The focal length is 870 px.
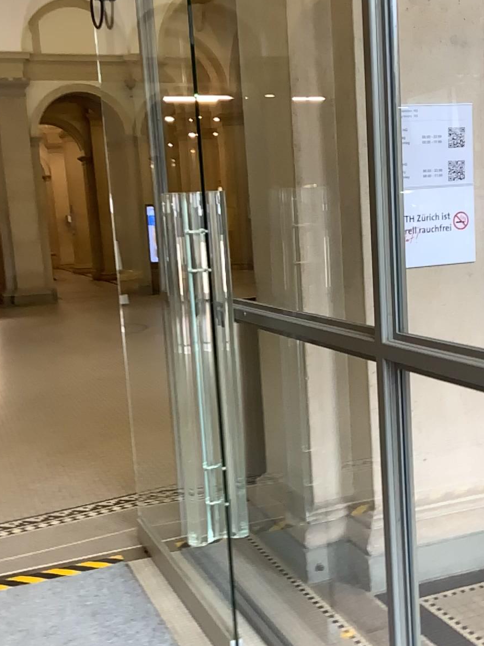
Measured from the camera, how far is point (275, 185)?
3.56 m

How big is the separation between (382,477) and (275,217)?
189 cm

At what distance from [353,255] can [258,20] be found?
1068 mm

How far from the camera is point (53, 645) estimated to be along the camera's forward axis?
3069 millimetres

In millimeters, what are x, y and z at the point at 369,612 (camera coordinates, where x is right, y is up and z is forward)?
(459, -1041, 3088)

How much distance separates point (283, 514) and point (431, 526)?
24.9 inches

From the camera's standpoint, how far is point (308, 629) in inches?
119

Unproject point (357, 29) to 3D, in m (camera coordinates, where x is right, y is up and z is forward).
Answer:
(0.25, 0.63, 1.88)

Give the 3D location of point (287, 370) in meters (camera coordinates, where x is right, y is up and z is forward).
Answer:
(0.18, -0.19, 3.49)

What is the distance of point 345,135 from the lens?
3.28 meters

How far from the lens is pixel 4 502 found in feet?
15.2

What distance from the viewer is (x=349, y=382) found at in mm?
3454

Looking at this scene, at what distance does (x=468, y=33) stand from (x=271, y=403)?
5.57 ft

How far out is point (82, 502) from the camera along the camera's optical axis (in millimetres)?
4608

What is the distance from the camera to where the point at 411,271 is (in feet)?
10.9

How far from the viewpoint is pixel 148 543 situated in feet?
13.1
